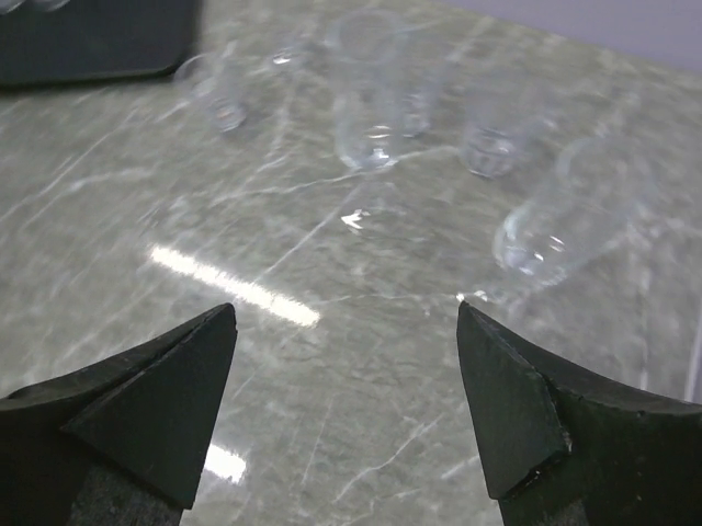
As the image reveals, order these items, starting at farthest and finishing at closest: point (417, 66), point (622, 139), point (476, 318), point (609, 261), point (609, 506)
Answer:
point (417, 66), point (622, 139), point (609, 261), point (476, 318), point (609, 506)

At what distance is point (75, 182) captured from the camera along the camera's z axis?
0.53m

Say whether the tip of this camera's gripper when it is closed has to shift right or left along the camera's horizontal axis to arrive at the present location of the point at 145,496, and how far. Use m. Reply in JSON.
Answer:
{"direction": "left", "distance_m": 0.039}

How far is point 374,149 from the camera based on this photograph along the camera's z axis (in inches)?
20.59

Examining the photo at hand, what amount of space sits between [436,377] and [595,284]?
0.20 metres

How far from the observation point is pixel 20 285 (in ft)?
1.60

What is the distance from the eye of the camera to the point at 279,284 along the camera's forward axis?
18.61 inches

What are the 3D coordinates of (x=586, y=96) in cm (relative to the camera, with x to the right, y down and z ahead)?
(28.4, -20.5, 53.4)

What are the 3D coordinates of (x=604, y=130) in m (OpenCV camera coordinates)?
(0.297, -0.157, 0.517)

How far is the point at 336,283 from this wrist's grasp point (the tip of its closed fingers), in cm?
32.1

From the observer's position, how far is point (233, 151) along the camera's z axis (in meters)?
0.53

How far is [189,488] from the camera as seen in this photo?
10.9 centimetres

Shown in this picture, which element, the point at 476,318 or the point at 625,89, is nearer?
the point at 476,318

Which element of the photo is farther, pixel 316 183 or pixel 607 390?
pixel 316 183

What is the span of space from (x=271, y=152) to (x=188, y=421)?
1.508ft

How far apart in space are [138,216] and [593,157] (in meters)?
0.54

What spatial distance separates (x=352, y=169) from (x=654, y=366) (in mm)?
381

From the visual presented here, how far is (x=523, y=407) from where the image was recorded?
8.6 cm

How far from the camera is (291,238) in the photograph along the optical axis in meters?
0.49

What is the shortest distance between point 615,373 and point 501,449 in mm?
398

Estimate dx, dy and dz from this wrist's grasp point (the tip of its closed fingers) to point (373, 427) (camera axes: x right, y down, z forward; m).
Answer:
(0.019, 0.144, 0.270)

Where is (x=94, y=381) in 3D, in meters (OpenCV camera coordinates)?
(-0.050, 0.023, 0.080)

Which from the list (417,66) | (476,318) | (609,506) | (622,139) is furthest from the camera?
(417,66)

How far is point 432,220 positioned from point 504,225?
80mm

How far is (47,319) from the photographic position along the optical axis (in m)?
0.47

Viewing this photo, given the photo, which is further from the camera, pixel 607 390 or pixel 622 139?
pixel 622 139

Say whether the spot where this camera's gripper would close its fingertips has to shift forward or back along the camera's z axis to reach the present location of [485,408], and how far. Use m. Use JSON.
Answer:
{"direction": "back", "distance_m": 0.034}
